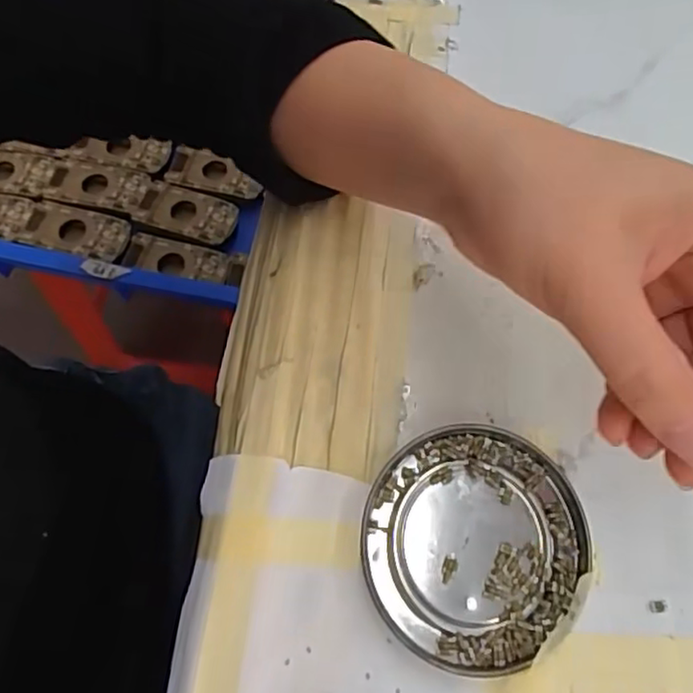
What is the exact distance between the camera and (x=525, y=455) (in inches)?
9.68

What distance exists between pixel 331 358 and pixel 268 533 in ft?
0.225

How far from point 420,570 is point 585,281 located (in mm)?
129

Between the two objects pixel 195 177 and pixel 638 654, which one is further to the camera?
pixel 195 177

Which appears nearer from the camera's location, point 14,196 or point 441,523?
point 441,523

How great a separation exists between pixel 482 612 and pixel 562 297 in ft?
0.403

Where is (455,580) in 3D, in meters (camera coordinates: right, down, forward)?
(0.041, 0.080, 0.237)

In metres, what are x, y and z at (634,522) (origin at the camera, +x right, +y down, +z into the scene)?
(0.110, 0.064, 0.242)

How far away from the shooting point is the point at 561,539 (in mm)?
237

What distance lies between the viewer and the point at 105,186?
645 millimetres

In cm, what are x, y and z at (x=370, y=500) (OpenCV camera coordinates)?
(1.1, 5.5, 24.6)

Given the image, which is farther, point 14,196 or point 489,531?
point 14,196

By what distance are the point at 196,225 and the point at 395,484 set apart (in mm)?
444

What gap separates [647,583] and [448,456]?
0.083 meters

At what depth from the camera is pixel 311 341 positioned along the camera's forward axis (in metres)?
0.268

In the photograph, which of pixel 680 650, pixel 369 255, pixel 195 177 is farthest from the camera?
pixel 195 177

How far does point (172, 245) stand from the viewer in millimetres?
615

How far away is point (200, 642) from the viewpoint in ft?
0.781

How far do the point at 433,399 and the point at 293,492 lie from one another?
0.214 feet

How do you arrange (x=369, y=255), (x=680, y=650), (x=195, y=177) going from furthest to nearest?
(x=195, y=177) > (x=369, y=255) > (x=680, y=650)

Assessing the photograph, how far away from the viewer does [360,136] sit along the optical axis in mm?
227

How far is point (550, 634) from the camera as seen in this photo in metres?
0.222

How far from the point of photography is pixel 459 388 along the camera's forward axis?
264 millimetres
